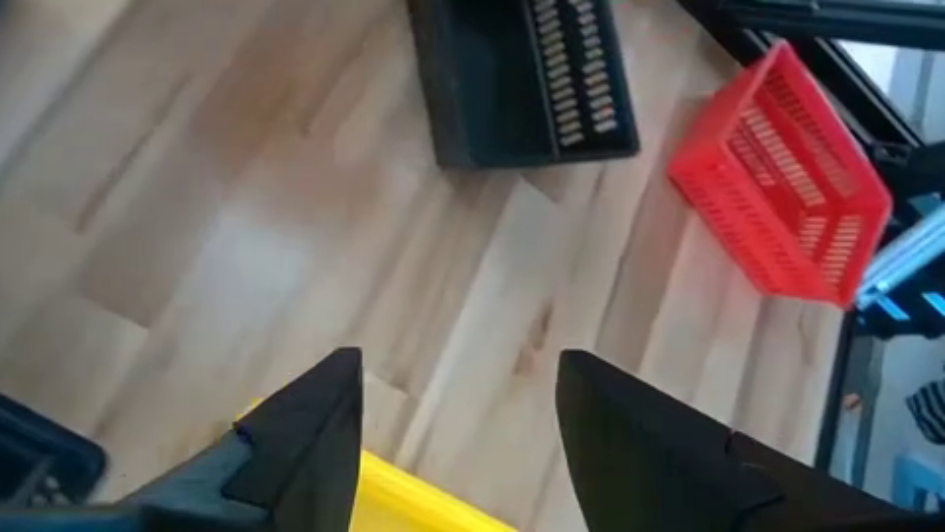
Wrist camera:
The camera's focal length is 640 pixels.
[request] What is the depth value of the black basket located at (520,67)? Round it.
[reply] 39 centimeters.
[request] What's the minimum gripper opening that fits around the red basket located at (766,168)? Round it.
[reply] 16 centimeters.
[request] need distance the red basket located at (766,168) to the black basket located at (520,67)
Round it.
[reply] 23 centimeters.
